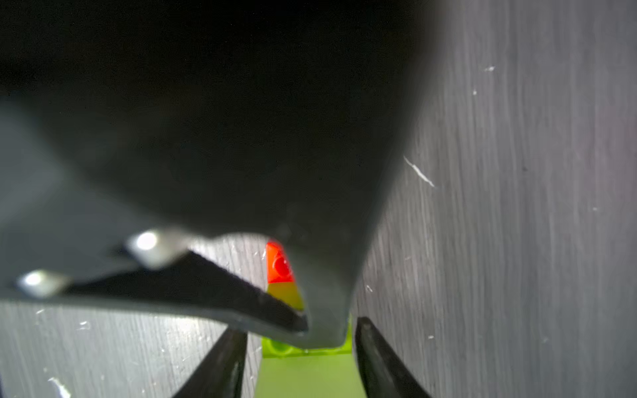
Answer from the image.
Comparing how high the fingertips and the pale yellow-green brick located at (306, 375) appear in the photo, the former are higher.
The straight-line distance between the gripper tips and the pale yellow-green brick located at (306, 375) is 0.028 metres.
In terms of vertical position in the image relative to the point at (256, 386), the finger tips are further up.
